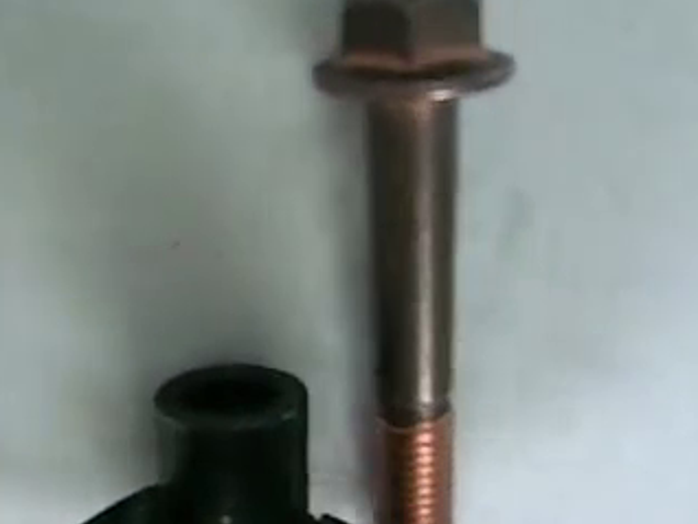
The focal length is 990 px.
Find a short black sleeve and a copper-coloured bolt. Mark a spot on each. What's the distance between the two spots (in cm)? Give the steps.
Short black sleeve: at (233, 441), depth ~ 12.4 cm
Copper-coloured bolt: at (413, 262), depth ~ 13.3 cm
Offset across the image ~ 3.4 cm
Depth offset = 13.3 - 12.4 = 0.9 cm
Straight-line distance = sqrt(offset across the image**2 + depth offset**2) = sqrt(3.4**2 + 0.9**2) = 3.5 cm
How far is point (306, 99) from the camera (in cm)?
13.1
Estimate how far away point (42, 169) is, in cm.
12.7
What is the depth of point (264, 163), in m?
0.133
